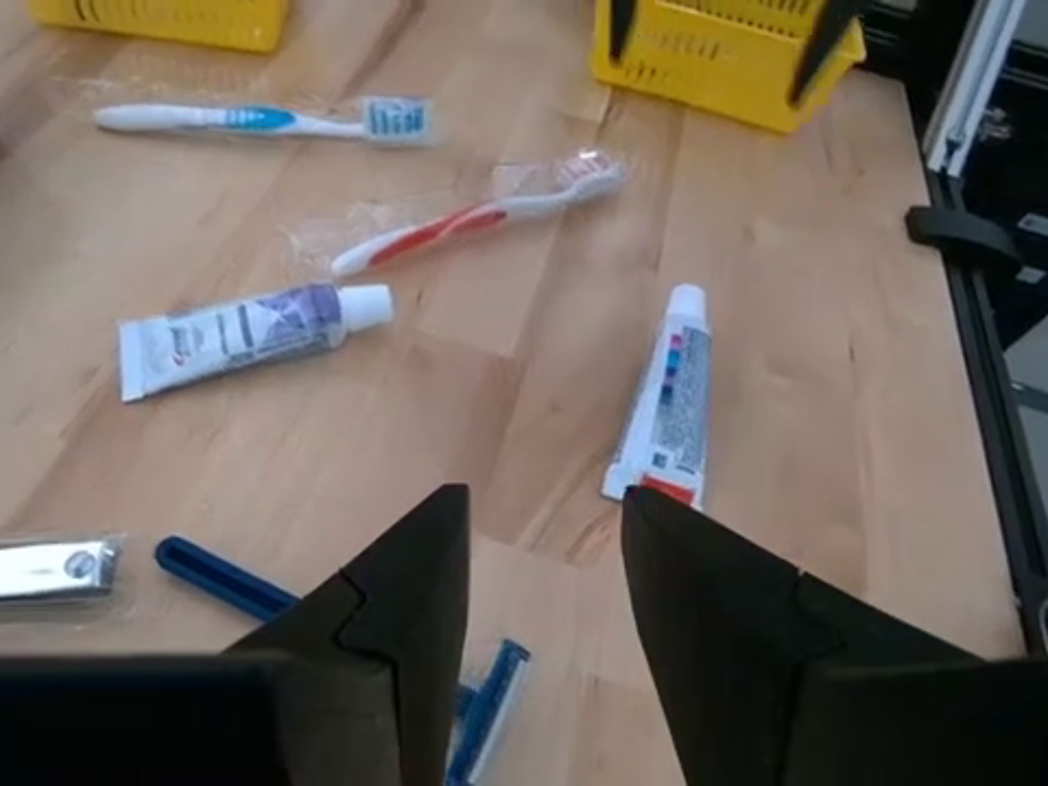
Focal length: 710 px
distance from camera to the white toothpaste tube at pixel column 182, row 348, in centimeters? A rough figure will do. 25 cm
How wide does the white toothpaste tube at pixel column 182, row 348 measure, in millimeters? 25 mm
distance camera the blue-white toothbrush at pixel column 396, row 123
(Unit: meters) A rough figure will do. 0.35 m
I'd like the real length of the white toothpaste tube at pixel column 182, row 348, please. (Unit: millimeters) 100 mm
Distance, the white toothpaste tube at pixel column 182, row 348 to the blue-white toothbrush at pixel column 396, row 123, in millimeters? 164 mm
